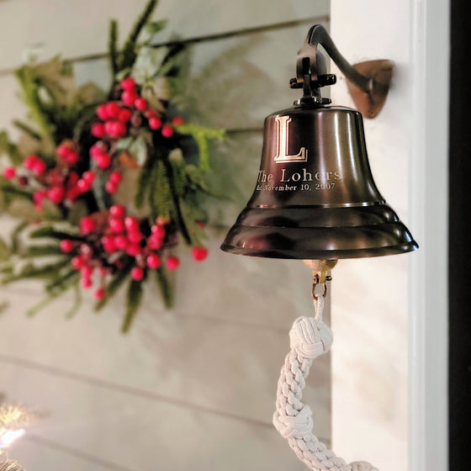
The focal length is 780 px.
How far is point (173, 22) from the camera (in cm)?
113.6
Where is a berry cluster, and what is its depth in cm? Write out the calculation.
Location: (122, 246)
Edge pixels: (61, 248), (204, 248)
Apparent span = 204 − 61 = 143 px
Physical span ≈ 21.3 cm
Distance from the camera = focal length × physical span / apparent span = 780 × 21.3 / 143 = 116.2 cm
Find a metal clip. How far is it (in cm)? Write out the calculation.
Location: (317, 282)
Edge pixels: (315, 299), (325, 275)
Apparent span = √((325 − 315)² + (299 − 275)²) = 26 px
Physical span ≈ 2.5 cm
Distance from the camera = focal length × physical span / apparent span = 780 × 2.5 / 26 = 75.0 cm
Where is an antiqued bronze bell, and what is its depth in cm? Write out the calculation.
Location: (315, 183)
Edge pixels: (310, 32), (322, 259)
Apparent span = √((322 − 310)² + (259 − 32)²) = 227 px
Physical span ≈ 20.6 cm
Distance from the camera = focal length × physical span / apparent span = 780 × 20.6 / 227 = 70.8 cm
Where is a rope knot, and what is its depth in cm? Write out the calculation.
Location: (310, 337)
Edge pixels: (291, 328), (330, 346)
Apparent span = √((330 − 291)² + (346 − 328)²) = 43 px
Physical span ≈ 4.0 cm
Distance from the camera = focal length × physical span / apparent span = 780 × 4.0 / 43 = 72.6 cm
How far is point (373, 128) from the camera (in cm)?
87.5
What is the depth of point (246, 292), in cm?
110.0
